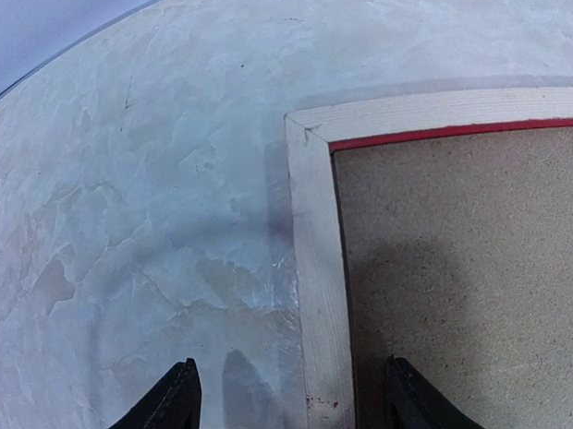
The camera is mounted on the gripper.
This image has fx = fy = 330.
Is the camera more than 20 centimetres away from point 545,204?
no
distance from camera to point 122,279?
about 13.9 centimetres
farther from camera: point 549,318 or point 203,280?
point 203,280
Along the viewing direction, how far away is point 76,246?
about 15.1 centimetres
